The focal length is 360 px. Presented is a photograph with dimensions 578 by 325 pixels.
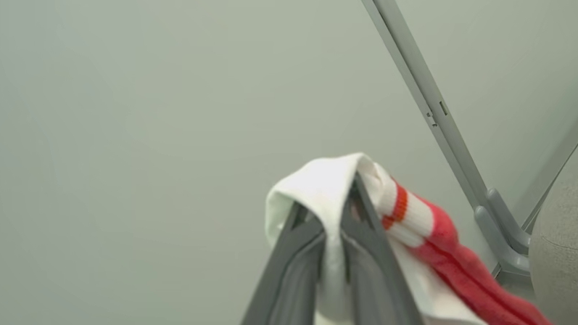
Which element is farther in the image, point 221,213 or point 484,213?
point 484,213

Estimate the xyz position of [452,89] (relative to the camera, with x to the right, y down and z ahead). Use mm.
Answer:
(379, -169, 778)

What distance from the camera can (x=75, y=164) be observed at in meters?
0.463

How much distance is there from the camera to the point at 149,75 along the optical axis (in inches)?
19.77

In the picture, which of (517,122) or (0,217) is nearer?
(0,217)

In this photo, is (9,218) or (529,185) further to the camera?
(529,185)

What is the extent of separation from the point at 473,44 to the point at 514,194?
1.313 feet

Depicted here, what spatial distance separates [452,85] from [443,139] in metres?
0.128

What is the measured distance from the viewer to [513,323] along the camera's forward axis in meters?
0.107

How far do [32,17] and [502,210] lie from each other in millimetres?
969

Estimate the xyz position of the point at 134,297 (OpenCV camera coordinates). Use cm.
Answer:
(-20.7, 18.2, 49.6)

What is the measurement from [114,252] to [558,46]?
4.037 ft

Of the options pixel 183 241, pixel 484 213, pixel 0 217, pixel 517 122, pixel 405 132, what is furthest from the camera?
pixel 517 122

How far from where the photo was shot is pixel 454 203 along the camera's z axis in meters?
0.775

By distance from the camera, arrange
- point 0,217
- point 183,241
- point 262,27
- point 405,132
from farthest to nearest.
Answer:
point 405,132, point 262,27, point 183,241, point 0,217

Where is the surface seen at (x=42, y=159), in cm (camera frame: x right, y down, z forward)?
(-29.6, -0.3, 44.7)

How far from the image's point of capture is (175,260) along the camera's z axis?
0.520 metres

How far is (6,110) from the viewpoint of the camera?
43.1 centimetres

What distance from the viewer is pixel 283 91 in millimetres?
598

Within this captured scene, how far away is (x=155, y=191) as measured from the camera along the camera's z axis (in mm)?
507

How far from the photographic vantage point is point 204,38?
0.537 meters

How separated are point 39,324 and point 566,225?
0.720m

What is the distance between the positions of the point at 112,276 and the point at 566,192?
68.5 centimetres
